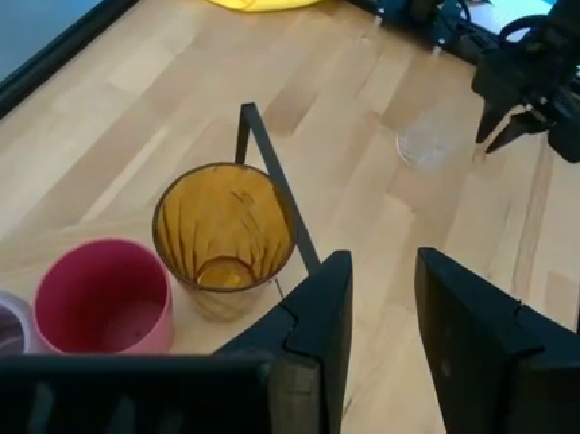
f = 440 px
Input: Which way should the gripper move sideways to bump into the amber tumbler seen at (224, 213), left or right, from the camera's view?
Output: left
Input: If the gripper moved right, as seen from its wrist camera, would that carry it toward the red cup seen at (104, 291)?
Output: no
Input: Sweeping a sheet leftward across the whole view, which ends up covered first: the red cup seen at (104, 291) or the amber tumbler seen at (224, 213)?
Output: the amber tumbler
